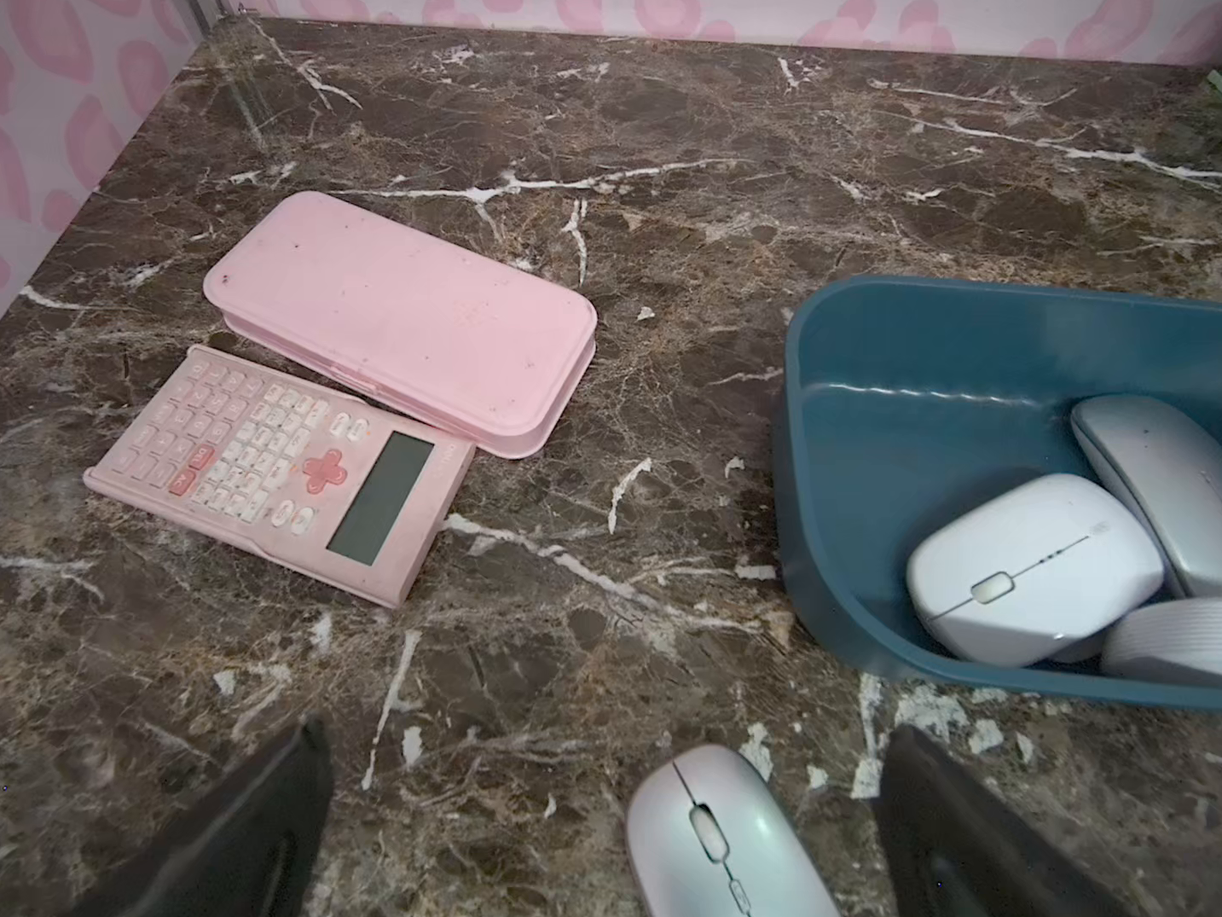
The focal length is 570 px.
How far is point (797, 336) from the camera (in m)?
0.245
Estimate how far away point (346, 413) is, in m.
0.278
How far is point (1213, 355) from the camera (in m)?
0.269
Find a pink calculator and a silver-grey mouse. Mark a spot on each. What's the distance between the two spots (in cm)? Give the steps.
Pink calculator: pixel (256, 456), depth ≈ 26.6 cm
Silver-grey mouse: pixel (1166, 467), depth ≈ 26.2 cm
Gap across the image ≈ 41.9 cm
Depth gap = 26.6 - 26.2 = 0.4 cm
Total distance = sqrt(gap across the image^2 + depth gap^2) = sqrt(41.9^2 + 0.4^2) = 41.9 cm
